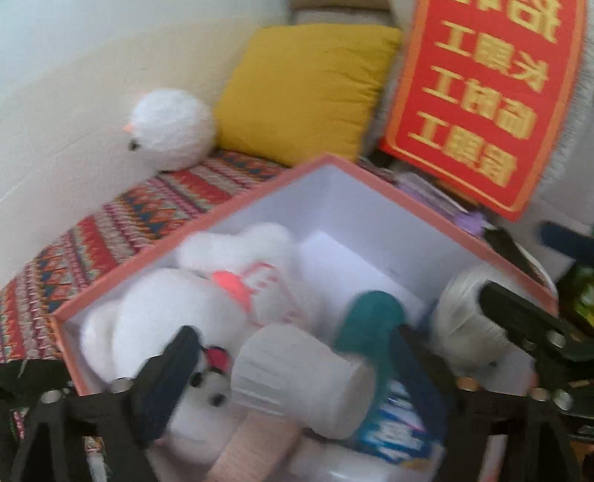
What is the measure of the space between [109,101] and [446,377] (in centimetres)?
63.9

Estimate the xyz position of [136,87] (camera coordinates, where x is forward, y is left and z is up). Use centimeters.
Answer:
(37.5, 34.3, 36.1)

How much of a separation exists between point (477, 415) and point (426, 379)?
2.7cm

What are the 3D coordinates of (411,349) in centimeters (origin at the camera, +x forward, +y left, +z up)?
(9.0, -4.9, -4.1)

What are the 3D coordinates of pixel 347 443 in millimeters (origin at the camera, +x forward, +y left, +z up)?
(187, -53, -188)

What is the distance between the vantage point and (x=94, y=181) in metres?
0.410

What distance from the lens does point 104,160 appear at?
1.340 feet

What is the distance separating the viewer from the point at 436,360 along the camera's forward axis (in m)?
0.080

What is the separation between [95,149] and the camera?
1.240ft

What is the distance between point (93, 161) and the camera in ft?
1.272

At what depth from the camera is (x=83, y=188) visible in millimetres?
394

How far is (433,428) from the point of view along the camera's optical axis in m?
0.062

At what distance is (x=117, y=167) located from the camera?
44.1cm

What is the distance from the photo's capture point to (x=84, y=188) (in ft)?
1.299
